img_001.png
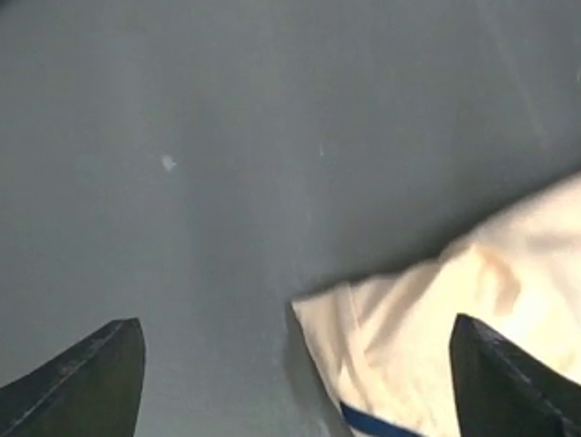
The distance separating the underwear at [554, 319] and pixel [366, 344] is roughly 89 millimetres.
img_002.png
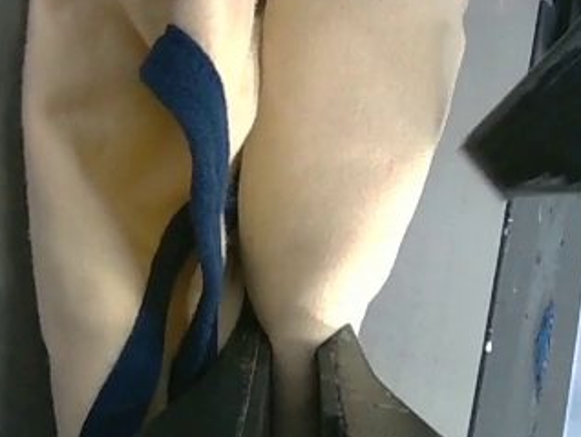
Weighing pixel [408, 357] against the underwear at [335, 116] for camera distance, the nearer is the underwear at [335, 116].
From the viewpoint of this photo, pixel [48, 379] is 113 millimetres away.
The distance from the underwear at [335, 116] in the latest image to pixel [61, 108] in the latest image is 43 millimetres.
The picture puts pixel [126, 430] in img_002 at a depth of 102 millimetres.
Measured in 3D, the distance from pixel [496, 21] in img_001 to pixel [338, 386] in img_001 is 185 millimetres.
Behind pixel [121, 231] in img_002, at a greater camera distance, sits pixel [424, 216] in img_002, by 121 millimetres.
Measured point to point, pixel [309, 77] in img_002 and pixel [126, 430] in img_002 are 62 millimetres apart.
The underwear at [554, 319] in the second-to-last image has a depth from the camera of 300 millimetres.
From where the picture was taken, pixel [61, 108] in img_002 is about 106 millimetres away.
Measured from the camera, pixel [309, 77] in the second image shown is 119 millimetres away.
